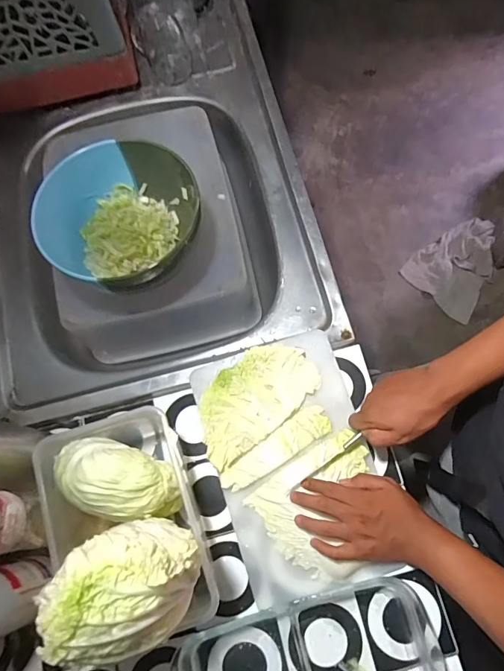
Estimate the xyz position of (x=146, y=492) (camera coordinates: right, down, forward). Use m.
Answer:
(-0.108, 0.165, 0.439)

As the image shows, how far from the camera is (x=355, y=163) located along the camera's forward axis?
1604 mm

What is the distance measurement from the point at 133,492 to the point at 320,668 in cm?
30.1

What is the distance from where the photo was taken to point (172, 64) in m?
0.79

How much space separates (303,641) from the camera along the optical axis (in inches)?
18.24

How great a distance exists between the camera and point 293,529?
506mm

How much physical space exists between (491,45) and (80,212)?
1.91 m

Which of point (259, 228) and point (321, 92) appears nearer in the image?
point (259, 228)

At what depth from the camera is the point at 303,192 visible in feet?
2.19

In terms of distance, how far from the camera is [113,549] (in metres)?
0.31

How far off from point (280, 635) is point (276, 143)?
692 millimetres

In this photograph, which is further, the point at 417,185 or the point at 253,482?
the point at 417,185

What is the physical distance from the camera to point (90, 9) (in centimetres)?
65.8

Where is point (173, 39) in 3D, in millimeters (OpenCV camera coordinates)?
(-125, -489, 782)

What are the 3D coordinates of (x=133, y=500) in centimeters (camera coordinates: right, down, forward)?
(-12.1, 17.2, 43.6)

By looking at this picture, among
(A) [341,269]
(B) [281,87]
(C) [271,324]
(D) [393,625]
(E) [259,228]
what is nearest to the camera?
(D) [393,625]

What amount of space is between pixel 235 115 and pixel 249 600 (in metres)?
0.73

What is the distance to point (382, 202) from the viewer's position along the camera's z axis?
1568mm

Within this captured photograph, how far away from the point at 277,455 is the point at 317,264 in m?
0.28

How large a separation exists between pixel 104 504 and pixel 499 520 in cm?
38.6

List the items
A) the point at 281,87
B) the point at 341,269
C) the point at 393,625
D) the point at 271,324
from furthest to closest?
the point at 281,87
the point at 341,269
the point at 271,324
the point at 393,625

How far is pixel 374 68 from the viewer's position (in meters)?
1.75

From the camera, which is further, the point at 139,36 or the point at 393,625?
the point at 139,36
